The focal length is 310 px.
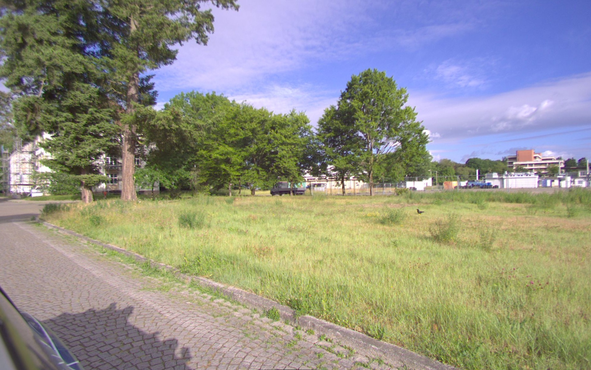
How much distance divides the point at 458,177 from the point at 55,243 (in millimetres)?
27482

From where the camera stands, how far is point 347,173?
99.6 feet

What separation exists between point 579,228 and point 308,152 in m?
26.1

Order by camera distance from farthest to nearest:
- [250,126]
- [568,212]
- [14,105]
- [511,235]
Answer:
1. [250,126]
2. [14,105]
3. [568,212]
4. [511,235]

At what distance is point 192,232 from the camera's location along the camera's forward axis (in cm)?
926

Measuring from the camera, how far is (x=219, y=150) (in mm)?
32789

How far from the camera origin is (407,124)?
89.5 feet

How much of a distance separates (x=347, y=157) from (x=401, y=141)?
6034mm

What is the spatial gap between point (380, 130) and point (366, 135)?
1318 mm

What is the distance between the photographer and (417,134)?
2514cm

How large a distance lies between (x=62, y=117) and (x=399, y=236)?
74.0ft

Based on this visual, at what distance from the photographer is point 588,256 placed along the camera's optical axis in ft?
19.0

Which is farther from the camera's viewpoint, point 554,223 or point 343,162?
point 343,162

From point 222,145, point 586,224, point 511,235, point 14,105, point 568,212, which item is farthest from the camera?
point 222,145

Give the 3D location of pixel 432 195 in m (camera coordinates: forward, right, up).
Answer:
(22.87, 10.56, -0.86)

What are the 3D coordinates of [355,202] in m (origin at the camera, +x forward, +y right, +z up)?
(24.68, 5.16, -1.41)

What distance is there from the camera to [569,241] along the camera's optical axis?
23.8 ft

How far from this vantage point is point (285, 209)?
16.6 meters

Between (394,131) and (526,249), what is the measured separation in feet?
63.9

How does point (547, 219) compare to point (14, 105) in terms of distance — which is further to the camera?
point (14, 105)

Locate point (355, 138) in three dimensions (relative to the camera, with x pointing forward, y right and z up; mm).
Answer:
(31141, 6559, 4491)

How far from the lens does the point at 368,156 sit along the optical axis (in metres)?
28.7

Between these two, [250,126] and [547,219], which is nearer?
[547,219]
